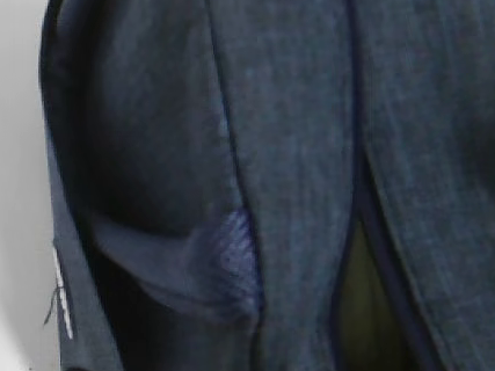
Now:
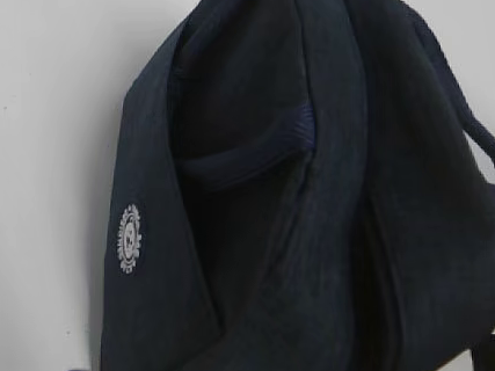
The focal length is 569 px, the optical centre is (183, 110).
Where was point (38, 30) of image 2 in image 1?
out of view
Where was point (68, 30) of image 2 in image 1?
out of view
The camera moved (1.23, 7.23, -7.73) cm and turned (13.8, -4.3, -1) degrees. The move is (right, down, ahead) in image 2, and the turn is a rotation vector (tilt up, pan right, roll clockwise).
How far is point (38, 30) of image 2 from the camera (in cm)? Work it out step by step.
Same point in image 1: out of view, so can't triangulate
Depth by eye ≈ 46.9 cm
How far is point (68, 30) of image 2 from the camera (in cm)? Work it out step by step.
Same point in image 1: out of view, so can't triangulate
Depth by eye ≈ 47.7 cm
